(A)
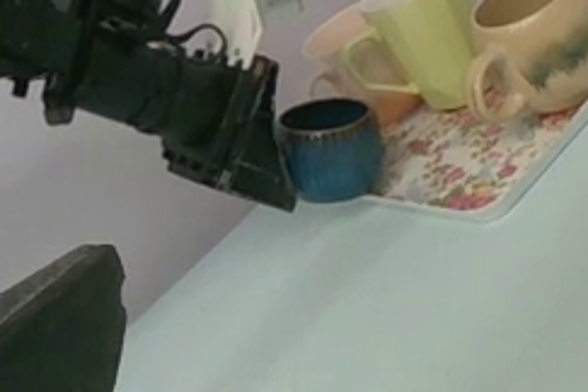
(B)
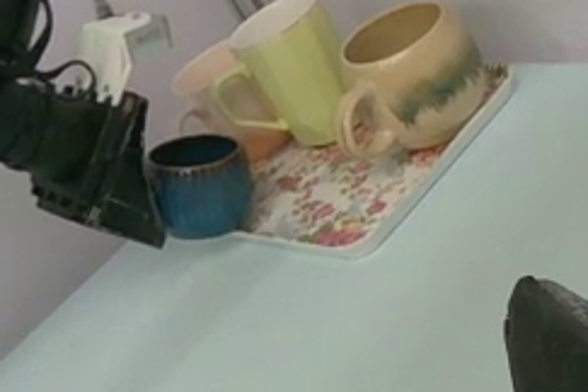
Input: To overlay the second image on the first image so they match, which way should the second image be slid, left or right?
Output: right
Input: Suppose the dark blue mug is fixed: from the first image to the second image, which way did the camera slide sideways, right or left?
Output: right
